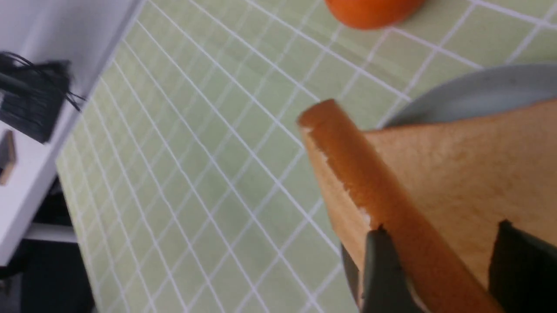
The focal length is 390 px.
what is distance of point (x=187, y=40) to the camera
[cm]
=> 57.8
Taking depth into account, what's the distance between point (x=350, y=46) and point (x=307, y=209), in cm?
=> 15.1
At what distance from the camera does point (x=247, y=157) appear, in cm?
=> 41.6
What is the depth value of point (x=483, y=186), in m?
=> 0.220
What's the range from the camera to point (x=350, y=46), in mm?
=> 355
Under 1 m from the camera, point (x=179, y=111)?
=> yes
